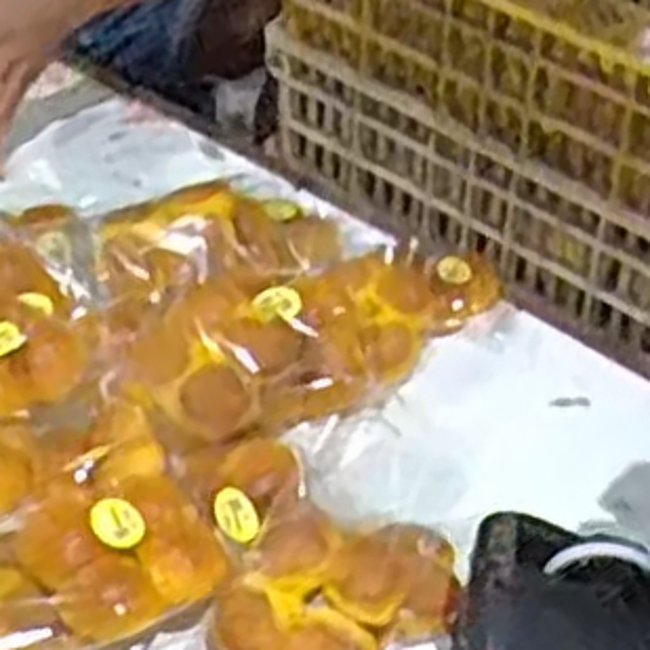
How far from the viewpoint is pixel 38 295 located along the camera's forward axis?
1.131m

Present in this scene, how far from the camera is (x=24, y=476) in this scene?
1032mm

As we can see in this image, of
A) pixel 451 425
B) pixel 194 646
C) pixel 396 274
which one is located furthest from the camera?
pixel 396 274

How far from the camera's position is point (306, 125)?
1.494m

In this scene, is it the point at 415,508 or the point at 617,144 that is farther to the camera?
the point at 617,144

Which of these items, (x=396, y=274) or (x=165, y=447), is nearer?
(x=165, y=447)

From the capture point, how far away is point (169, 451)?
998 millimetres

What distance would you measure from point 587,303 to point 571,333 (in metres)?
0.055

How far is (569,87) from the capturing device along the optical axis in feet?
4.021

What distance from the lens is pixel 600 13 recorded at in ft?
5.417

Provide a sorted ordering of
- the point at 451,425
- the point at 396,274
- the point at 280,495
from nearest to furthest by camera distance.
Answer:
the point at 280,495 → the point at 451,425 → the point at 396,274

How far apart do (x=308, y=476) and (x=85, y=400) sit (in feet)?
0.572

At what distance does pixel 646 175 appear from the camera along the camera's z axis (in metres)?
1.191

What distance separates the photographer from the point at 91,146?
154.5 cm

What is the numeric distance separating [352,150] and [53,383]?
51.6 centimetres

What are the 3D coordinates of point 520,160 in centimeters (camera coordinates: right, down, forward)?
(18.1, -15.1, 129.9)

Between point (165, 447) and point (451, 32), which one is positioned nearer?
point (165, 447)

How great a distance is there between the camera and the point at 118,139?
1.570 meters

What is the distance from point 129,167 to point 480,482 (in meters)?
0.660

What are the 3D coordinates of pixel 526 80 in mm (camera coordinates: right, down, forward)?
(181, -218, 1263)

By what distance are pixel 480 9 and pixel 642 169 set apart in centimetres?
21.6

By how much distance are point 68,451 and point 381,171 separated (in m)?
0.528

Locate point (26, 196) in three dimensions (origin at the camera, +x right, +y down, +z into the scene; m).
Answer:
(-0.295, -0.126, 1.429)
